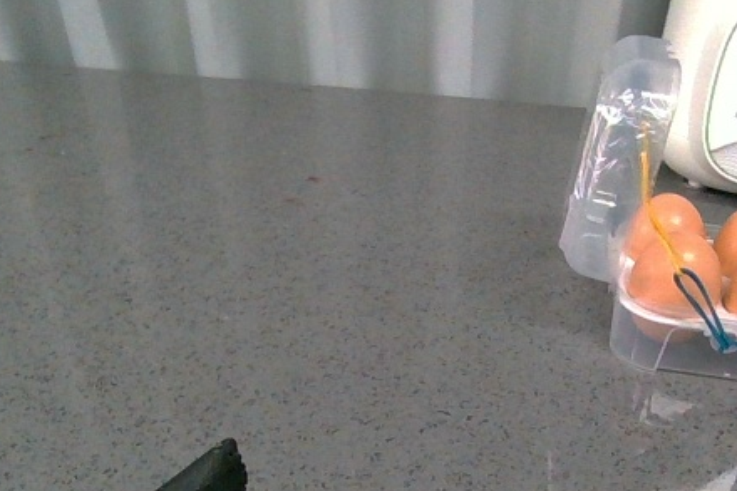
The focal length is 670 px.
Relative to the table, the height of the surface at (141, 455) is 0.0 cm.
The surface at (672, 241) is 6.1 cm above the table.
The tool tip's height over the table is 11.8 cm.
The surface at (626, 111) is 12.2 cm above the table.
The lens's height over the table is 19.0 cm.
